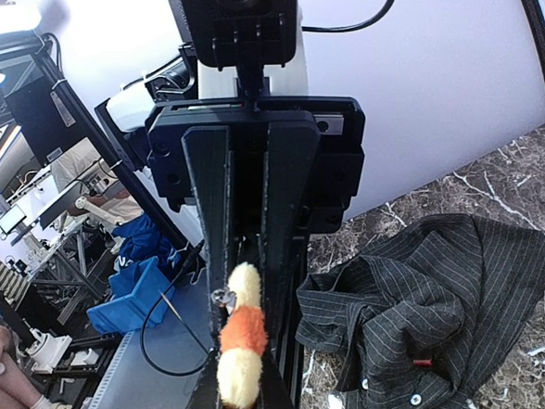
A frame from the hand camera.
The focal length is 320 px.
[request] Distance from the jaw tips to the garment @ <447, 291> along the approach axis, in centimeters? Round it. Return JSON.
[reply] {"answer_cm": 17}
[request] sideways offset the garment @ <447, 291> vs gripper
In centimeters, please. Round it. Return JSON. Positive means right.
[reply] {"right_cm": 24}
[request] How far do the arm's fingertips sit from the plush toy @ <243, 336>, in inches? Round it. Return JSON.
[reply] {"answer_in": 1}
